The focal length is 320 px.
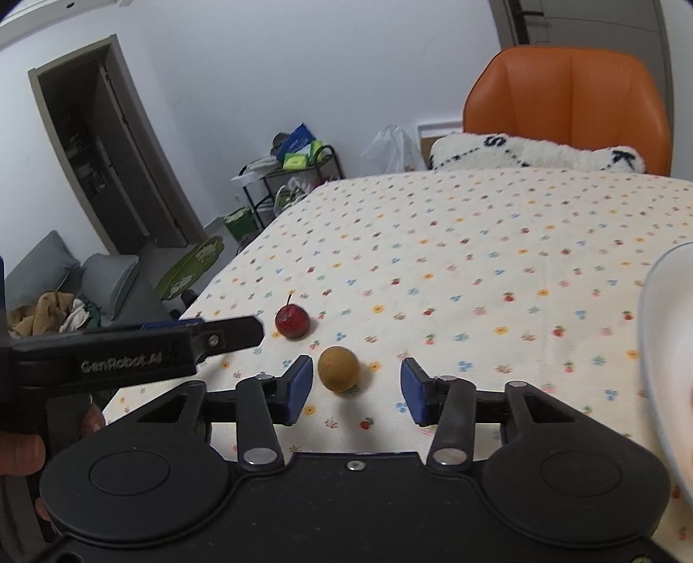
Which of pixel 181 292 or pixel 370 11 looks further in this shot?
pixel 181 292

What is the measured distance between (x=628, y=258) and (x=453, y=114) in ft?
4.829

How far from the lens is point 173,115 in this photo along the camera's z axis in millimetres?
2005

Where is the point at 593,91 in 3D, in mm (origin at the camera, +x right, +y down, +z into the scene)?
(480, -398, 431)

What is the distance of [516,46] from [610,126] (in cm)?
96.1

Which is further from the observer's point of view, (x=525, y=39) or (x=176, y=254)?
(x=176, y=254)

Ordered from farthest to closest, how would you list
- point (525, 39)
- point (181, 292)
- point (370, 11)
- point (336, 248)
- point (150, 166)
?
point (150, 166) → point (181, 292) → point (370, 11) → point (525, 39) → point (336, 248)

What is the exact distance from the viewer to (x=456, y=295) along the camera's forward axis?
0.728ft

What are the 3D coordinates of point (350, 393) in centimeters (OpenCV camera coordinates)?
(-0.4, 6.3, 18.5)

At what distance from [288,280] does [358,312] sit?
9.4 centimetres

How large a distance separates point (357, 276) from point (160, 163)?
2582 millimetres

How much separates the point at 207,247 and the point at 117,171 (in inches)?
54.45

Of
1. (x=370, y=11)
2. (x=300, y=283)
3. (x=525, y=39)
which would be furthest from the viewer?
(x=370, y=11)

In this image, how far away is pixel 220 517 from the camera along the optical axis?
0.127 feet

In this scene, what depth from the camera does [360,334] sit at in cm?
22.0

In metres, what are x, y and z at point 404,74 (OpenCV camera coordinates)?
(0.234, -1.041, 1.326)

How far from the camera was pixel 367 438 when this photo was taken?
159 millimetres

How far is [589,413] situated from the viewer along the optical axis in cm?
12.5

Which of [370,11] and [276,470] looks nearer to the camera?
[276,470]

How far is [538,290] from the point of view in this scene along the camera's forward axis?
0.655 feet

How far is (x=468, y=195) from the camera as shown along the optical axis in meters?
0.331

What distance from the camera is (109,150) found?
2193 mm

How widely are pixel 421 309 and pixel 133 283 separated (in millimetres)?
1461
